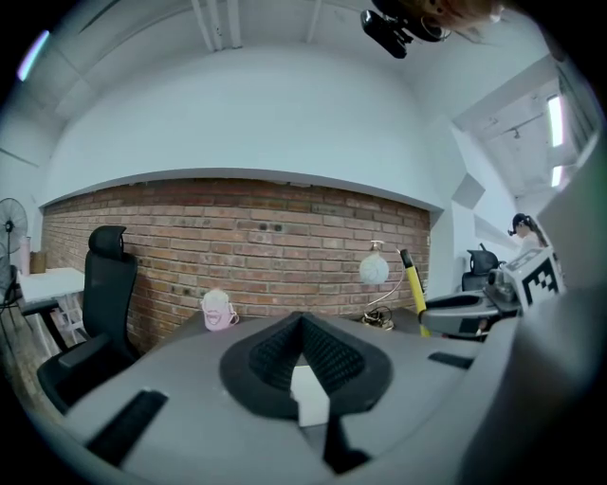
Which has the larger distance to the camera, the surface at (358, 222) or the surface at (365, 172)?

surface at (358, 222)

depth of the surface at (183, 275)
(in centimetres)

58.7

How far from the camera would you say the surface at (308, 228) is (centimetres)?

70.3

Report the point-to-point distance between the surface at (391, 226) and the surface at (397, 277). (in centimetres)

31.4

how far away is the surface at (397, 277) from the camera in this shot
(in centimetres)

77.7

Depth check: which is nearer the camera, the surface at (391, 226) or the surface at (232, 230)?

surface at (232, 230)

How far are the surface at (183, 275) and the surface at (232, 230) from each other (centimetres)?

35.0

